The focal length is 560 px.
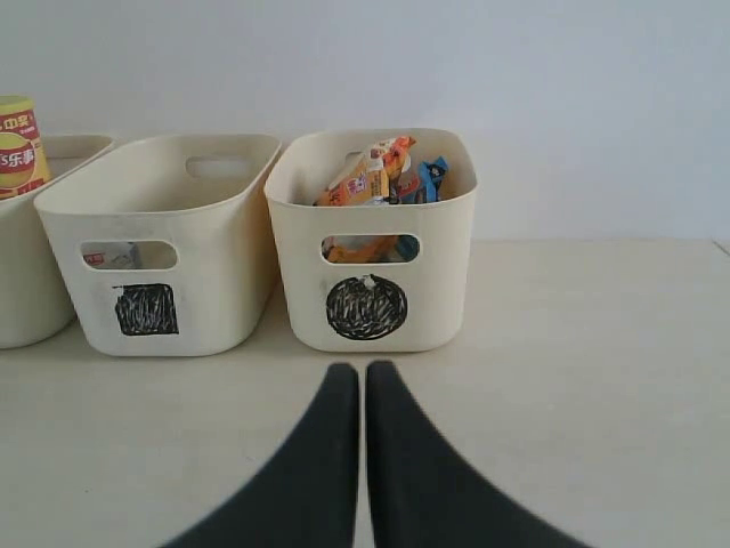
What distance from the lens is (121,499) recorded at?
14.39 inches

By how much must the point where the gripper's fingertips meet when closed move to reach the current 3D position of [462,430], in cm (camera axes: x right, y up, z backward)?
(7.2, -9.7, -28.6)

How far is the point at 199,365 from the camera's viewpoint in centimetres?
48.7

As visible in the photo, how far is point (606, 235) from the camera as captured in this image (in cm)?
67.1

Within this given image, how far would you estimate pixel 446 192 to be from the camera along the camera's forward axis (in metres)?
0.574

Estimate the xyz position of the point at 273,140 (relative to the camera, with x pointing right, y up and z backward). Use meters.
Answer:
(-0.100, 0.123, -0.629)

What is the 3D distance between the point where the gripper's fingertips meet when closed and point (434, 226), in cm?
31.8

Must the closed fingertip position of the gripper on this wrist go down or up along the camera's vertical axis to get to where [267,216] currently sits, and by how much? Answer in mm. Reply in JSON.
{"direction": "up", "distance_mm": 64}

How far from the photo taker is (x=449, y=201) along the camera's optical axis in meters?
0.424

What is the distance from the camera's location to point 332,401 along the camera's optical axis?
0.317ft

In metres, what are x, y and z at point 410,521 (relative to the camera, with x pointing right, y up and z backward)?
(0.005, -0.030, -0.063)

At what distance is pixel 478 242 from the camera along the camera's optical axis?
2.236 feet

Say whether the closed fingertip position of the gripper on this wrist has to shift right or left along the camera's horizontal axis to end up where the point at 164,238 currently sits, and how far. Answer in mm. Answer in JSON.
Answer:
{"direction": "left", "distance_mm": 152}

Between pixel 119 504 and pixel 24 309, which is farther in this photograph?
pixel 24 309

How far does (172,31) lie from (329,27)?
16.7 centimetres

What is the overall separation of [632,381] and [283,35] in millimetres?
466

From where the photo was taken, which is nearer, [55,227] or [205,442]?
[205,442]

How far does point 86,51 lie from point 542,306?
0.551 meters

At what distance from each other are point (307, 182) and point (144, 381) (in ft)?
0.862

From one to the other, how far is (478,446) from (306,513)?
35.4 centimetres

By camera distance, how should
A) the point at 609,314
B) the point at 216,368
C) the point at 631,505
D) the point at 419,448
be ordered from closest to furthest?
1. the point at 419,448
2. the point at 631,505
3. the point at 216,368
4. the point at 609,314

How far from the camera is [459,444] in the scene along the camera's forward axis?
0.395 metres

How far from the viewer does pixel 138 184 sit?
60.7cm

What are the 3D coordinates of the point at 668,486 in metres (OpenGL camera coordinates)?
(0.192, -0.148, -0.356)

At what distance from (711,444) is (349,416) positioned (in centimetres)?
39.2

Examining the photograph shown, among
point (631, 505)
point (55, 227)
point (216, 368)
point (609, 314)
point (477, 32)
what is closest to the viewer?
point (631, 505)

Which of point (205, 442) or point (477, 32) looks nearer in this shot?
point (205, 442)
